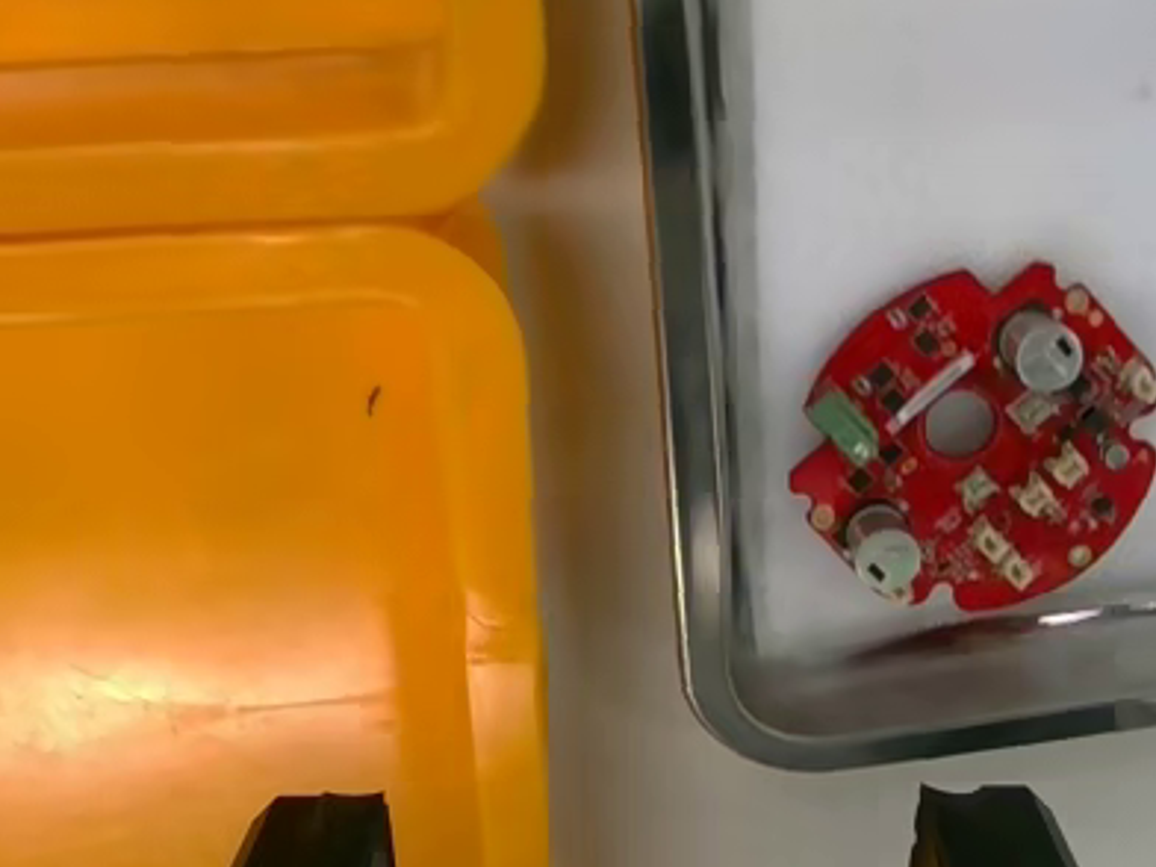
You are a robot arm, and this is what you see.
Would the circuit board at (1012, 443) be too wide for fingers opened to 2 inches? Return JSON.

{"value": true}

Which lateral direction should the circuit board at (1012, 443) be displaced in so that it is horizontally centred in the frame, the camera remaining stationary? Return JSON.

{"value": "left"}

